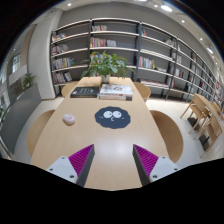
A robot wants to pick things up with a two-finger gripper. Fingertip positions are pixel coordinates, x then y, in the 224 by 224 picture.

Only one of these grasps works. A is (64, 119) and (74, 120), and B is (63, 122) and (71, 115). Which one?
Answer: B

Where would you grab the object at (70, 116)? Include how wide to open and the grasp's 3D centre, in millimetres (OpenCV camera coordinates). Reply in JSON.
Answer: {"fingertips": [[64, 124], [74, 116]], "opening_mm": 88, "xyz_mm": [-255, 53, 484]}

